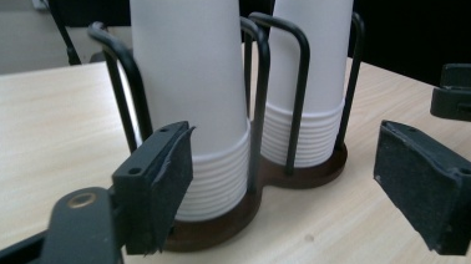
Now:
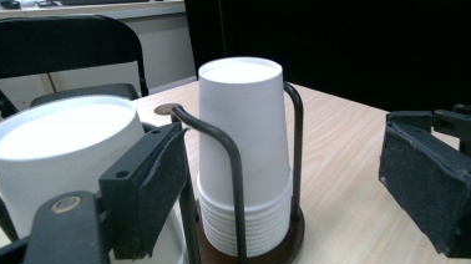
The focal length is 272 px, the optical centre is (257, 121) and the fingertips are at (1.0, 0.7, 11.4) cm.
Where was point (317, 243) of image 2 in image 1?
[356, 172]
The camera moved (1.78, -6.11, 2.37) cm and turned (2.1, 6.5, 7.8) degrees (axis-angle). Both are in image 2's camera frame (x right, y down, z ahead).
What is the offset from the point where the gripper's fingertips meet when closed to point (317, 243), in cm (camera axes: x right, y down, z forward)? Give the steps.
In image 1: (356, 172)
Lens distortion: small
Without the rotation = (356, 172) rotated by (-2.1, -6.5, -7.8) degrees = (329, 169)
Shift in y = 169 − 243 = -74 px
Pixels from centre = 169 − 121 = 48 px
Depth = (focal length × move down − pixels from centre × move ahead) ÷ shift = (272 × (-6.11) − 48 × 2.37) ÷ (-74) = (-1661.92 − 113.76) ÷ (-74) = -1775.68 ÷ (-74) = 24.0 cm
Right of the camera ≈ 5.3 cm
Down from the camera ≈ 10.9 cm
From the fingertips = (right, down, depth) − fingertips = (5.3, 10.9, 24.0) − (1.0, 0.7, 11.4) = (4.3, 10.2, 12.6) cm
If I closed now, would that point be between the fingertips? no
